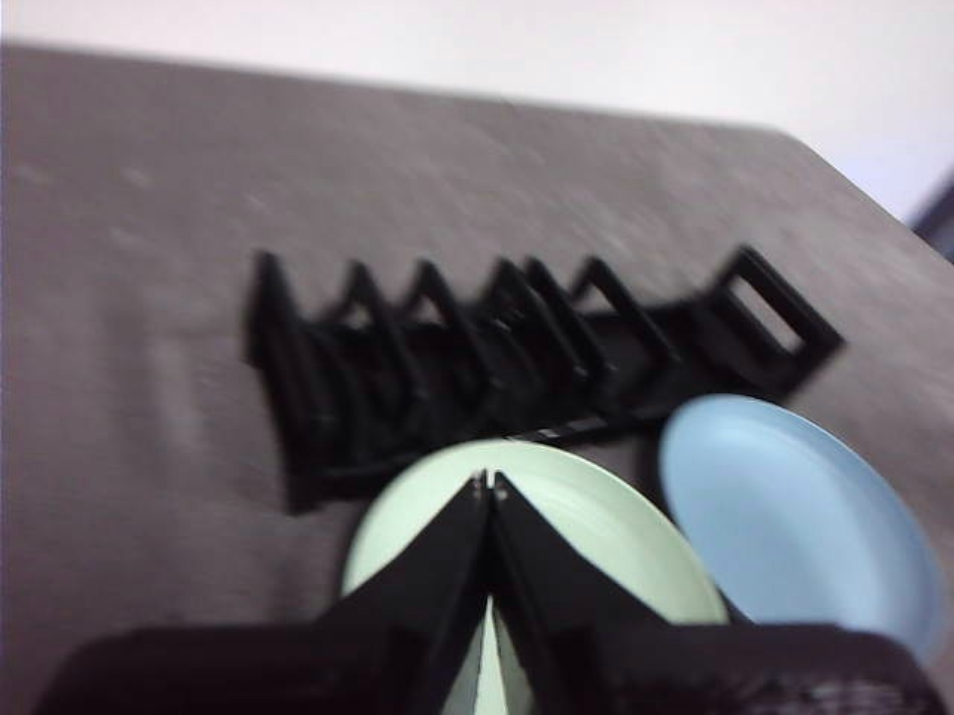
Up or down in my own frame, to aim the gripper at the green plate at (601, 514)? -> down
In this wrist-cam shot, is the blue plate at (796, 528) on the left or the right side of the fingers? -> right
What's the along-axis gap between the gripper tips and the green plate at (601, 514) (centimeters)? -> 24.1 cm
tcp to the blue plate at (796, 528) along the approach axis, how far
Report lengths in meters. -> 0.285 m
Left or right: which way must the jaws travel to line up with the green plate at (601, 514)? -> right
